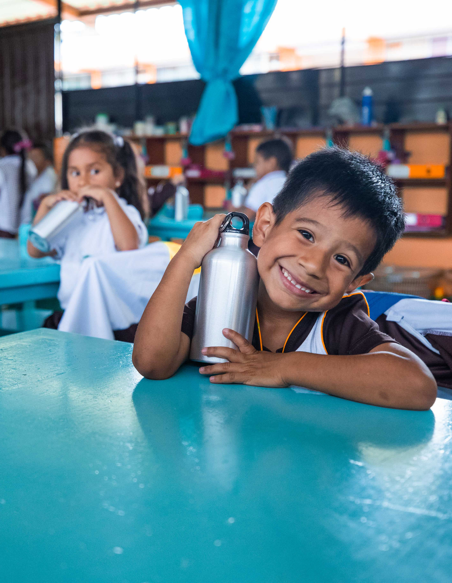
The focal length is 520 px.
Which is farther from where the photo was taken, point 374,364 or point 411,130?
point 411,130

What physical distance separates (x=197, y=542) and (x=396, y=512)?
15 centimetres

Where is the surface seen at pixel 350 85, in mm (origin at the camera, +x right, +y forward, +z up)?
(1149, 4859, 1907)

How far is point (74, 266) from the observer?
171cm

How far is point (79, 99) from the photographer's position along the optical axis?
6.52 metres

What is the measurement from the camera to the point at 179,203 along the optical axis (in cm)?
329

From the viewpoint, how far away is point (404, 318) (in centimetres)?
107

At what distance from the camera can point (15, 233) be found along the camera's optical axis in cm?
453

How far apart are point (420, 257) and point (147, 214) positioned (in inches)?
119

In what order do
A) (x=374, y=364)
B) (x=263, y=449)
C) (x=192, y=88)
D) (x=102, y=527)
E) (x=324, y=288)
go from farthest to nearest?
(x=192, y=88), (x=324, y=288), (x=374, y=364), (x=263, y=449), (x=102, y=527)

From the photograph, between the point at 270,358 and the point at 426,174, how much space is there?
4118 mm

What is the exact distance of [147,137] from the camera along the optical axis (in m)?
5.73

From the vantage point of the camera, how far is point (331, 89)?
4.94m

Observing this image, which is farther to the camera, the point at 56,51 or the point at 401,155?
the point at 56,51

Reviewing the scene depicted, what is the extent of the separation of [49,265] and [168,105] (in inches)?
182

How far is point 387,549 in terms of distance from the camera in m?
0.35

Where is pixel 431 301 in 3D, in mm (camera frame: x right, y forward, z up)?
(420, 1071, -21)

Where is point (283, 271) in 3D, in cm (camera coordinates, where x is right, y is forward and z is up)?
(9, 85, 3)

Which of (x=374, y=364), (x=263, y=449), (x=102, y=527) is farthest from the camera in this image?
(x=374, y=364)

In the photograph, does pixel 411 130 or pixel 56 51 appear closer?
pixel 411 130

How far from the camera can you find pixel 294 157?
15.3 feet

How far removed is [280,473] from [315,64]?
5.22m

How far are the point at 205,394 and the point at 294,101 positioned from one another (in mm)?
4951
